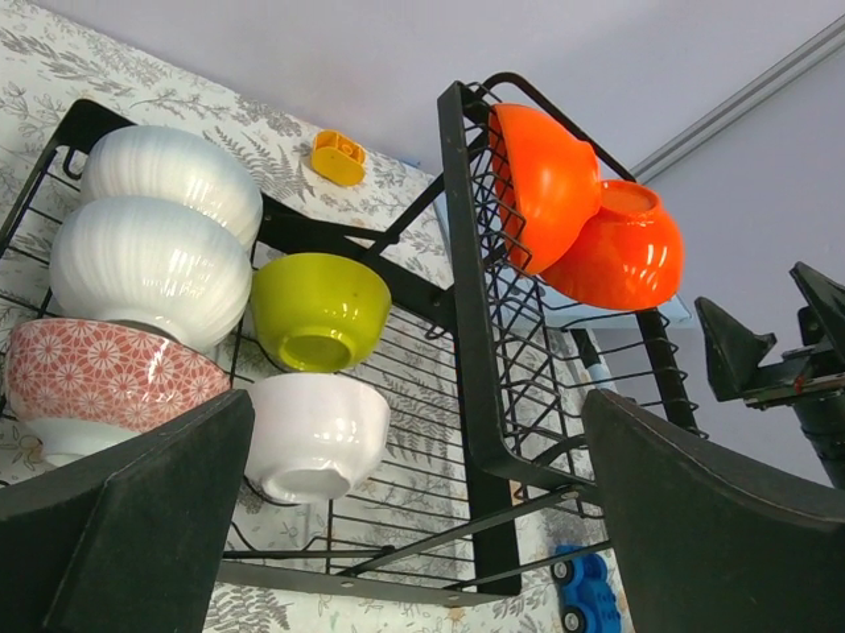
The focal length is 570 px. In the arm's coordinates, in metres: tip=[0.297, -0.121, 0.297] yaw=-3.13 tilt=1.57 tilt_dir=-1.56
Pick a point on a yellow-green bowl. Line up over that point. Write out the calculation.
Yellow-green bowl: pixel (320, 293)
Going straight down, the gripper lands at: (94, 604)
Error right in the image ≈ 0.054 m
Error up in the image ≈ 0.196 m
Image right, in the arm's axes = (cos(yaw), sin(yaw)) = (cos(-3.13), sin(-3.13)) = (-1.000, -0.012)
Image up, in the arm's axes = (-sin(yaw), cos(yaw)) = (0.012, -1.000)
Move = error right × image right + error up × image up = 0.054 × (-1.000, -0.012) + 0.196 × (0.012, -1.000) = (-0.052, -0.197) m
New position = tip + move = (0.297, -0.121) + (-0.052, -0.197) = (0.245, -0.318) m
Distance to move = √((-0.052)² + (-0.197)²) = 0.204 m
Lined up to begin with (within 0.02 m)? 0.204 ≥ 0.02, so no
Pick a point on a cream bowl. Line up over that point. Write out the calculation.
Cream bowl: pixel (148, 264)
Going straight down, the gripper lands at: (94, 604)
Error right in the image ≈ -0.056 m, ignoring height (the point only appears right of the landing spot because of the viewpoint)
Error up in the image ≈ 0.145 m
Image right, in the arm's axes = (cos(yaw), sin(yaw)) = (cos(-3.13), sin(-3.13)) = (-1.000, -0.012)
Image up, in the arm's axes = (-sin(yaw), cos(yaw)) = (0.012, -1.000)
Move = error right × image right + error up × image up = -0.056 × (-1.000, -0.012) + 0.145 × (0.012, -1.000) = (0.058, -0.144) m
New position = tip + move = (0.297, -0.121) + (0.058, -0.144) = (0.355, -0.265) m
Distance to move = √(0.058² + (-0.144)²) = 0.155 m
Lined up to begin with (within 0.02 m)? 0.155 ≥ 0.02, so no
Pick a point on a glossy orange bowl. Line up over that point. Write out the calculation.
Glossy orange bowl: pixel (618, 271)
Going straight down, the gripper lands at: (94, 604)
Error right in the image ≈ 0.195 m
Error up in the image ≈ 0.194 m
Image right, in the arm's axes = (cos(yaw), sin(yaw)) = (cos(-3.13), sin(-3.13)) = (-1.000, -0.012)
Image up, in the arm's axes = (-sin(yaw), cos(yaw)) = (0.012, -1.000)
Move = error right × image right + error up × image up = 0.195 × (-1.000, -0.012) + 0.194 × (0.012, -1.000) = (-0.193, -0.196) m
New position = tip + move = (0.297, -0.121) + (-0.193, -0.196) = (0.104, -0.317) m
Distance to move = √((-0.193)² + (-0.196)²) = 0.275 m
Lined up to begin with (within 0.02 m)? 0.275 ≥ 0.02, so no
